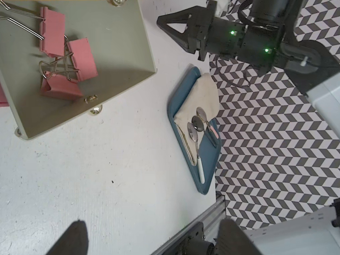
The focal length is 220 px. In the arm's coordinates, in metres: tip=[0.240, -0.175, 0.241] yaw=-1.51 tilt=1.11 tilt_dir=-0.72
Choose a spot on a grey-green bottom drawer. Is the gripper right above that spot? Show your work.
Grey-green bottom drawer: at (114, 37)
Where the gripper would land: (141, 225)
Gap right in the image ≈ 0.150 m (as if seen from straight overhead; perspective puts the point's pixel left of the landing spot)
Gap up in the image ≈ 0.184 m
Image right, in the arm's axes = (cos(yaw), sin(yaw)) = (cos(-1.51), sin(-1.51)) = (0.061, -0.998)
Image up, in the arm's axes = (-sin(yaw), cos(yaw)) = (0.998, 0.061)
Move = gap right × image right + gap up × image up = 0.150 × (0.061, -0.998) + 0.184 × (0.998, 0.061) = (0.193, -0.138) m
Target = tip + move = (0.240, -0.175) + (0.193, -0.138) = (0.433, -0.313) m
Length of the move = √(0.193² + (-0.138)²) = 0.237 m
Lined up (within 0.02 m)? 0.237 ≥ 0.02, so no
